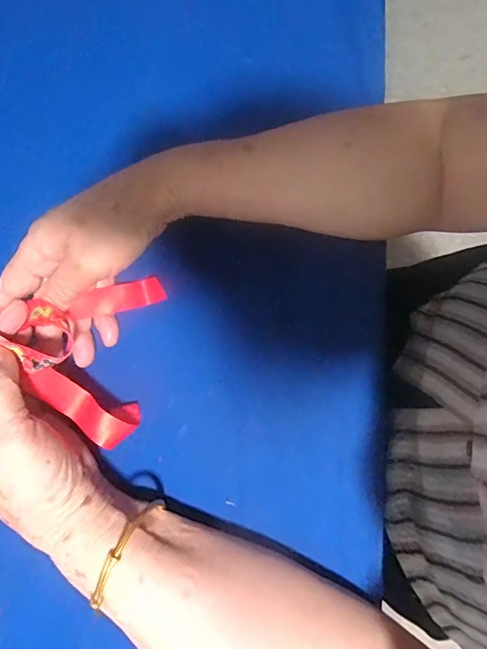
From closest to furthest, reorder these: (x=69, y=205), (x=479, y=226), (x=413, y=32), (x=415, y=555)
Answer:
(x=69, y=205)
(x=479, y=226)
(x=415, y=555)
(x=413, y=32)

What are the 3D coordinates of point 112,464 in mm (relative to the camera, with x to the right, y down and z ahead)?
(-97, 97, 334)

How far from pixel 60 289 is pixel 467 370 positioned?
30.9 centimetres

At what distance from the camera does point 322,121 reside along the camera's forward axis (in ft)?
0.93

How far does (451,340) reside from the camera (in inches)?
14.71

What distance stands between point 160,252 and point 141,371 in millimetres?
92

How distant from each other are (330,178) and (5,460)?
0.26 metres

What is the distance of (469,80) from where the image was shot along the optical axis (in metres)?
1.23

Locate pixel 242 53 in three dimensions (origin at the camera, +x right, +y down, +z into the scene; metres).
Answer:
(-0.001, -0.280, 0.401)

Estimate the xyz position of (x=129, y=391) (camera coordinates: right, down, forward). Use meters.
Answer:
(-0.087, 0.046, 0.336)

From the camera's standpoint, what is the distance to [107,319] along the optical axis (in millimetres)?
328

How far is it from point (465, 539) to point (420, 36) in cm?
139.0

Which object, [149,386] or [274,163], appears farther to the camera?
[149,386]

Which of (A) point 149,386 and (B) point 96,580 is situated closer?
(B) point 96,580

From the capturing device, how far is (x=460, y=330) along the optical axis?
0.37 m

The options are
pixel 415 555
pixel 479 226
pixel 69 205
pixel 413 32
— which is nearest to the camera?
pixel 69 205

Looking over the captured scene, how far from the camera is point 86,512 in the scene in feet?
0.89

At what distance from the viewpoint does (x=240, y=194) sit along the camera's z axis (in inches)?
11.43

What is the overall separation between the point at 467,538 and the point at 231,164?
31.0 cm

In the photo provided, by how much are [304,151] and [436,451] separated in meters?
0.25

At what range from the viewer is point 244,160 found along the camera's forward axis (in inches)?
10.90

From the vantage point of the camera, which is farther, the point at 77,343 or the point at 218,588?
the point at 77,343

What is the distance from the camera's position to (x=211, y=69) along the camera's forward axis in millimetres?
415
